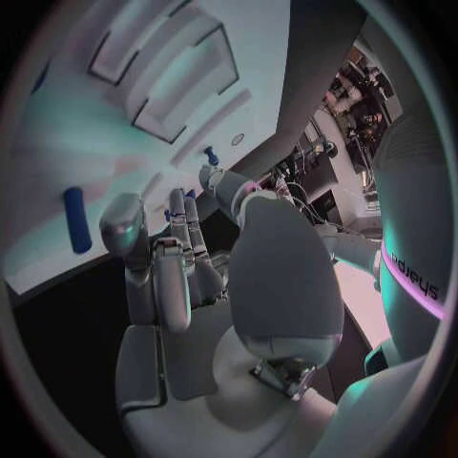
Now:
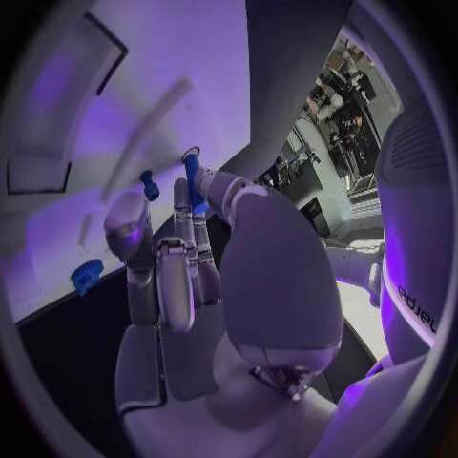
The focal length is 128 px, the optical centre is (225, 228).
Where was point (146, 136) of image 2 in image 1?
[218, 120]
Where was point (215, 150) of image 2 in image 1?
[252, 136]
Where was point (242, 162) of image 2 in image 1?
[267, 148]
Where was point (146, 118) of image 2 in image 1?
[222, 108]
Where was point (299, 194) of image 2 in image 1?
[314, 185]
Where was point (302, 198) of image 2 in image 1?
[316, 190]
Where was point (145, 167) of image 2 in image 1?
[210, 141]
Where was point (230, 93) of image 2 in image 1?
[270, 97]
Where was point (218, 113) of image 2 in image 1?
[260, 110]
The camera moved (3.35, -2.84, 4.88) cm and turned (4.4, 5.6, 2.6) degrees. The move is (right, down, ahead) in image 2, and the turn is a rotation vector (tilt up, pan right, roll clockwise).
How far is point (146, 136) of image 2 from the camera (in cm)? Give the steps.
Same point in image 1: (218, 120)
Lens distortion: too large to triangulate
Depth by eye ≈ 7.2 cm
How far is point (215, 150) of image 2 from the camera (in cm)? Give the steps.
Same point in image 1: (252, 136)
Lens distortion: too large to triangulate
Depth by eye ≈ 15.5 cm
